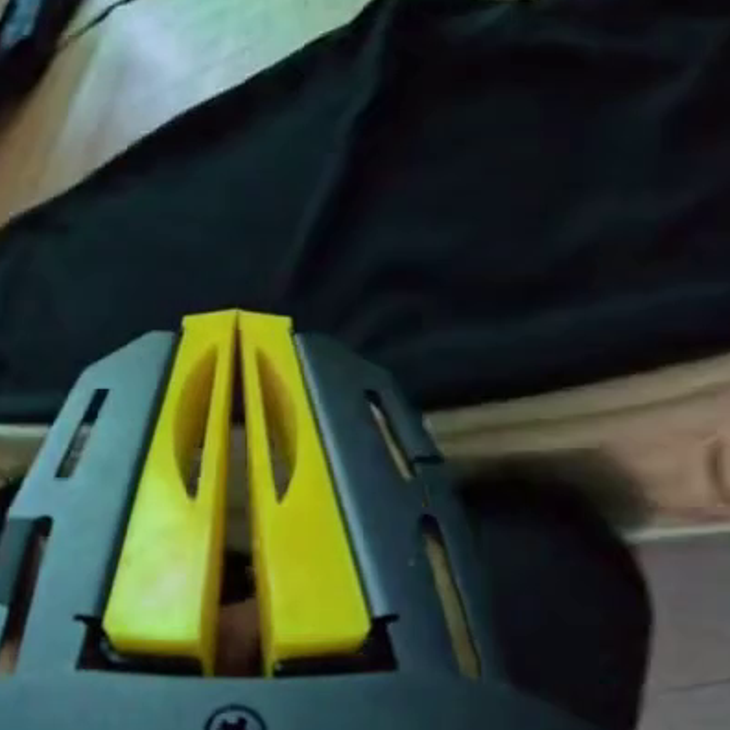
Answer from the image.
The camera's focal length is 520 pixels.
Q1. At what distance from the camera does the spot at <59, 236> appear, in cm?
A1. Its depth is about 51.1 cm.

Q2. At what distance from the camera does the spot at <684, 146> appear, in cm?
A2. Its depth is about 25.8 cm.

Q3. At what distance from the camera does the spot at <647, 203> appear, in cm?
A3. Its depth is about 26.2 cm.

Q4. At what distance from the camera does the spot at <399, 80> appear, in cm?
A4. Its depth is about 36.9 cm.

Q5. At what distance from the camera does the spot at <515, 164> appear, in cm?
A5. Its depth is about 31.2 cm.

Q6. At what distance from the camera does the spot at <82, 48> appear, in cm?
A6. Its depth is about 80.7 cm.

